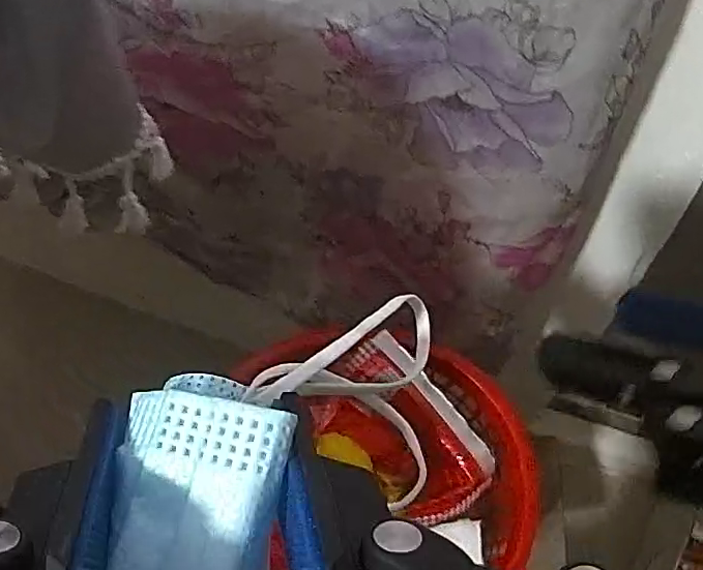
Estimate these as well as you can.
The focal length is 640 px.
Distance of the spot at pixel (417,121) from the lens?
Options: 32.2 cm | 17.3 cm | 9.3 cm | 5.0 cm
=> 32.2 cm
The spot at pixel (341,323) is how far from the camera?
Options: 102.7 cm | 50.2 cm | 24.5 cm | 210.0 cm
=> 50.2 cm
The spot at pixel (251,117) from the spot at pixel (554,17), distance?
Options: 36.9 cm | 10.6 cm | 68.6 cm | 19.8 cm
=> 19.8 cm
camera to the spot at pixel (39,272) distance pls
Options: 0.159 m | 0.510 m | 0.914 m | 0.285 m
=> 0.914 m
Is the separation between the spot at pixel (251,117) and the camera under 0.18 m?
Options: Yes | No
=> No
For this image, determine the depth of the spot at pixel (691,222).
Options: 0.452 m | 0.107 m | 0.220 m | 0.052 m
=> 0.452 m
